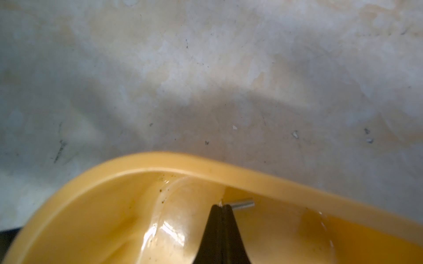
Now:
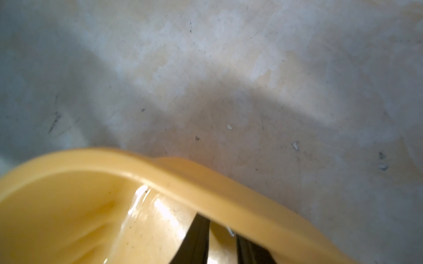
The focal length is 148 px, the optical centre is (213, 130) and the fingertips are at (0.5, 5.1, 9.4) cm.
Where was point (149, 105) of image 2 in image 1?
[156, 119]
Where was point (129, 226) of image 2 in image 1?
[150, 240]
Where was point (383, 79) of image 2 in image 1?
[356, 68]
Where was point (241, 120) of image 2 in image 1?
[244, 119]
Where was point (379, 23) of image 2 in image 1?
[344, 24]
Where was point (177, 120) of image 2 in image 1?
[185, 128]
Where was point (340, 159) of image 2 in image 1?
[334, 139]
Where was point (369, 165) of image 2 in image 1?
[358, 141]
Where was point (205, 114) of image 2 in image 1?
[211, 119]
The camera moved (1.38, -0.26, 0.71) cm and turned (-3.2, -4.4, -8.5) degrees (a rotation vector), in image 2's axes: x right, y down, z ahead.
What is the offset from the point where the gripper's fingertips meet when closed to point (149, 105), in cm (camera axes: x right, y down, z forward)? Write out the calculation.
Match in image 1: (156, 119)
Lens distortion: small
Without the rotation = (156, 119) rotated by (3.2, 4.4, 8.5) degrees = (171, 104)
Parallax in x = 171 − 149 = 22 px
Pixels from centre = 171 − 213 = -42 px
Depth = (focal length × move right − pixels from centre × move ahead) / parallax = (148 × 1.38 − (-42) × 0.71) / 22 = (204.24 − (-29.82)) / 22 = 234.06 / 22 = 10.6 cm
Right of the camera = (x − centre x) × depth / focal length = (149 − 213) × 10.6 / 148 = -4.6 cm
Down from the camera = (y − centre y) × depth / focal length = (105 − 130) × 10.6 / 148 = -1.8 cm
From the fingertips = (right, down, depth) − fingertips = (-4.6, -1.8, 10.6) − (0.5, 5.1, 9.4) = (-5.1, -6.9, 1.2) cm
Between the fingers? no
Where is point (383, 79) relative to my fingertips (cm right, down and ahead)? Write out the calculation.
Match in image 1: (356, 68)
Lens distortion: small, but non-square pixels can throw off triangulation
Estimated depth ≈ 9.2 cm
Right of the camera ≈ 10.7 cm
Down from the camera ≈ -3.0 cm
From the fingertips = (right, down, depth) − fingertips = (10.7, -3.0, 9.2) − (0.5, 5.1, 9.4) = (10.2, -8.1, -0.2) cm
Between the fingers? no
